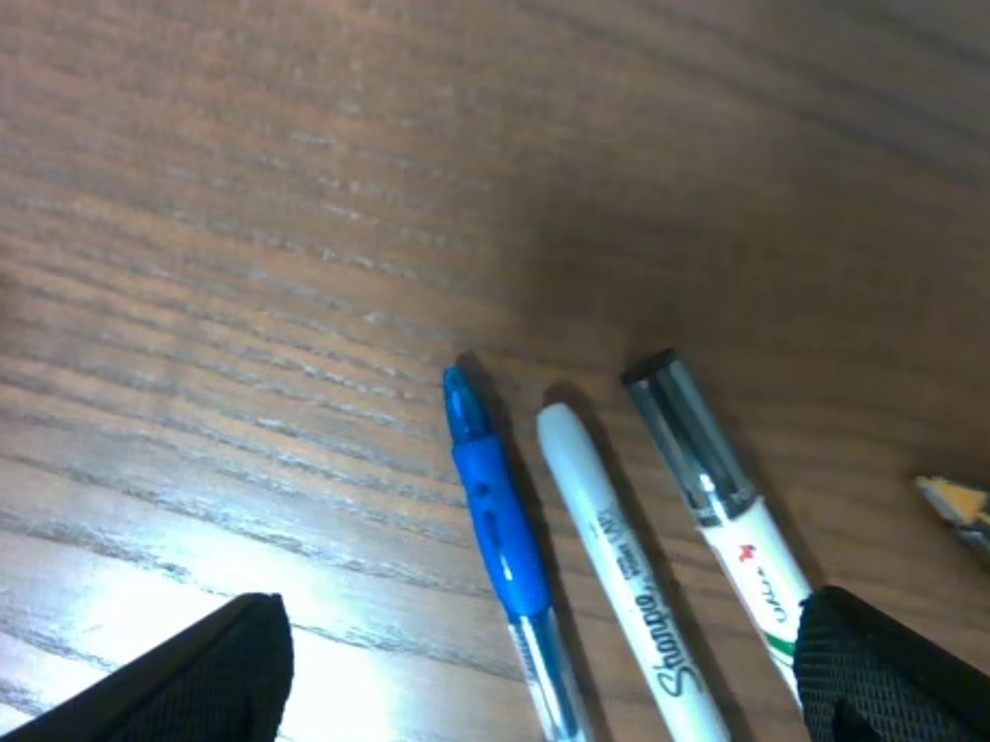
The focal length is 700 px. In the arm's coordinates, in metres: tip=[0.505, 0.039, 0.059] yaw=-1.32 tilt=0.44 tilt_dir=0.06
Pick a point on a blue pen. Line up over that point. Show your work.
Blue pen: at (506, 541)
Going straight down, the gripper lands at: (512, 546)
Offset right in the picture ≈ -0.002 m
Offset up in the picture ≈ 0.001 m
Picture right, in the arm's axes = (cos(yaw), sin(yaw)) = (cos(-1.32), sin(-1.32)) = (0.248, -0.969)
Picture up, in the arm's axes = (-sin(yaw), cos(yaw)) = (0.969, 0.248)
Move = offset right × picture right + offset up × picture up = -0.002 × (0.248, -0.969) + 0.001 × (0.969, 0.248) = (0.000, 0.002) m
Goal = tip + move = (0.505, 0.039) + (0.000, 0.002) = (0.505, 0.041) m
Length of the move = √(0.000² + 0.002²) = 0.002 m
Already lined up (within 0.02 m)? 0.002 < 0.02, so yes
